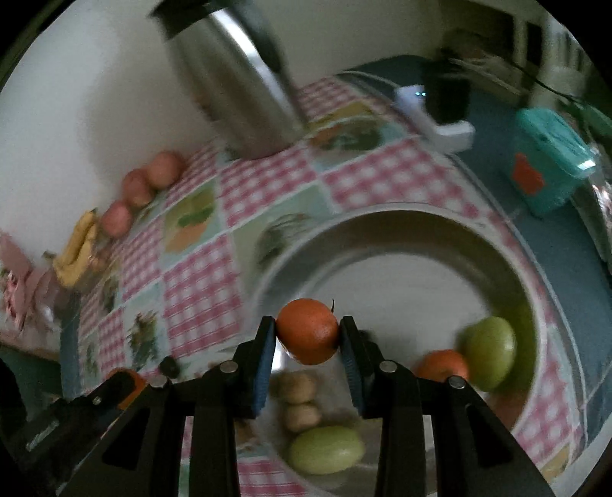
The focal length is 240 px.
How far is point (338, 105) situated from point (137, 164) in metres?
0.397

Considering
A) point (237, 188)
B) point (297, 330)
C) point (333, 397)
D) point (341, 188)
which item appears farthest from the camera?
point (237, 188)

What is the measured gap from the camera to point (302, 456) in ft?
0.388

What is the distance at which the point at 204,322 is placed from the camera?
0.231 meters

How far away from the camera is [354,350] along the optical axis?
88 millimetres

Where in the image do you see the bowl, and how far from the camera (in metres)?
(402, 218), 0.169 metres

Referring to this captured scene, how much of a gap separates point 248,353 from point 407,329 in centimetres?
12.8

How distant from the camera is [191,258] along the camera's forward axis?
273 mm

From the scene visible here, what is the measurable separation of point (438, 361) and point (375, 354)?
0.242 ft

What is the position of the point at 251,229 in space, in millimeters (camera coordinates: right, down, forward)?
(-58, -36, 252)

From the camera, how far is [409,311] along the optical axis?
168 mm

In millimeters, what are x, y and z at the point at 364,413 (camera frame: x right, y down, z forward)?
(20, 50, 65)

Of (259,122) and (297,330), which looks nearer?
(297,330)

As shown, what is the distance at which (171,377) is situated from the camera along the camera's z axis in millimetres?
208

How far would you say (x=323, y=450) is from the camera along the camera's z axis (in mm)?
118

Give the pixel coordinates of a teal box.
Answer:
(547, 161)

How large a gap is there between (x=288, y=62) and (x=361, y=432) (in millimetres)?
516

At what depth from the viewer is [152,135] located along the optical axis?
32.6 centimetres
